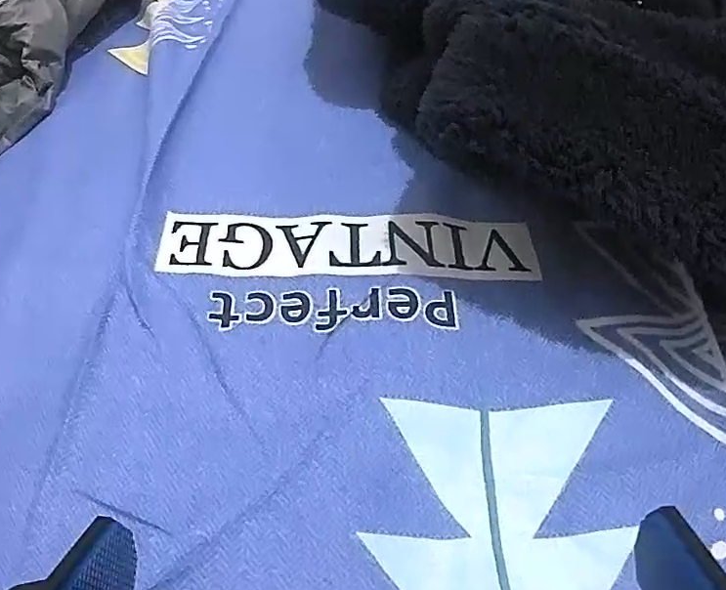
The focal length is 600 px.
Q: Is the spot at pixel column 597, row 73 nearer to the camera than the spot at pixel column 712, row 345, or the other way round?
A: The spot at pixel column 597, row 73
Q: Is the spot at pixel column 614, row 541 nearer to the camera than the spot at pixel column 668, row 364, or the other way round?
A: The spot at pixel column 614, row 541
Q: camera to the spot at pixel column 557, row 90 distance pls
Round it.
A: About 23 cm
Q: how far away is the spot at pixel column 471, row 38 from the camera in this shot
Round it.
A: About 25 cm
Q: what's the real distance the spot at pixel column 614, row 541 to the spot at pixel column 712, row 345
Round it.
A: About 13 cm
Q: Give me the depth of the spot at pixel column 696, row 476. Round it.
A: About 25 cm
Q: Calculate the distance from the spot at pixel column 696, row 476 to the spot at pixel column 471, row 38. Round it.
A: About 23 cm
